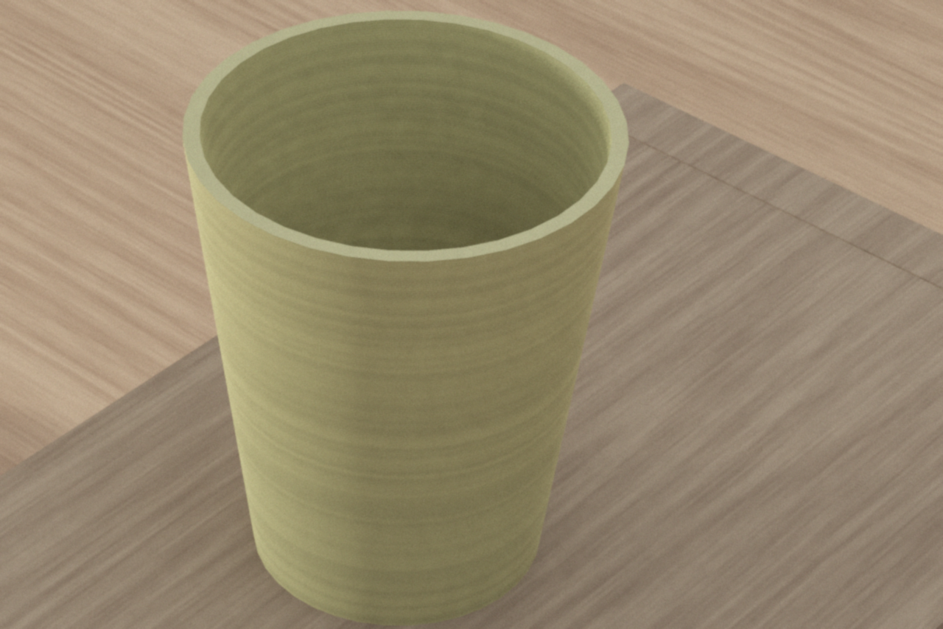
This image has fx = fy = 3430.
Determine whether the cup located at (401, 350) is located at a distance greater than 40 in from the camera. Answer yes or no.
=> no
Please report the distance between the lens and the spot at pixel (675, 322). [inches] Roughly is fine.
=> 28 in from the camera.
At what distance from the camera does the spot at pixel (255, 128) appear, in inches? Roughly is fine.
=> About 25 in.
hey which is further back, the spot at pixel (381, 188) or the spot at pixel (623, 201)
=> The spot at pixel (623, 201) is further away.
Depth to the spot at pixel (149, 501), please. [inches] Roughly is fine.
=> The camera is 26 in from the spot at pixel (149, 501).
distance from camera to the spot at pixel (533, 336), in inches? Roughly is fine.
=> It's 24 in away.
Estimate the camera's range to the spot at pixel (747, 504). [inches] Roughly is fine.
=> 26 in or so.
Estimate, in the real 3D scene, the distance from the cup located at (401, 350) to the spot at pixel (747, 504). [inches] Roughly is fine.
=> I get 4 in.
